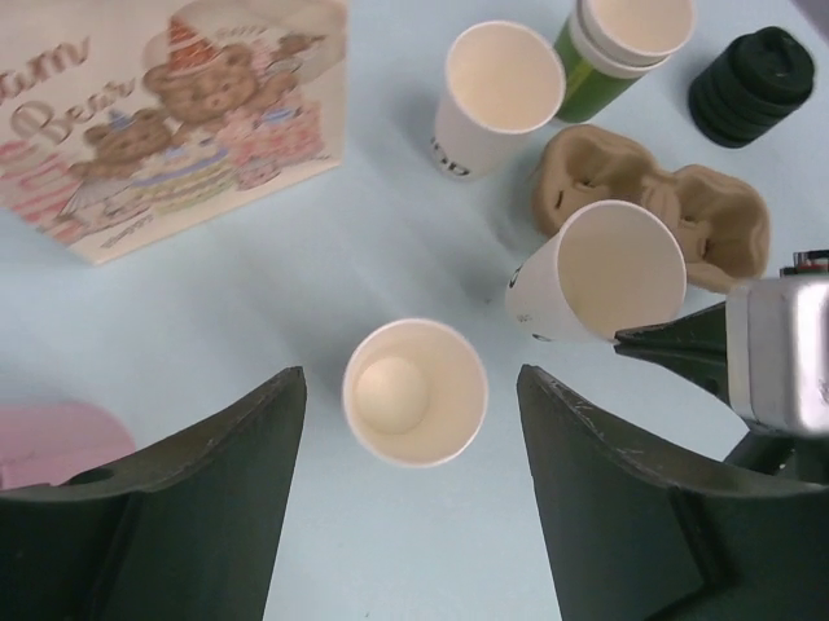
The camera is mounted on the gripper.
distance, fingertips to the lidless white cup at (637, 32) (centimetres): 36
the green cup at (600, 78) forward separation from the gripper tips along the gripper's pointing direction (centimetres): 31
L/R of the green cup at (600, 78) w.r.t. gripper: right
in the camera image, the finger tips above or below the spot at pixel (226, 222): below
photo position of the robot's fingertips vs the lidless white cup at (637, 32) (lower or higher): lower
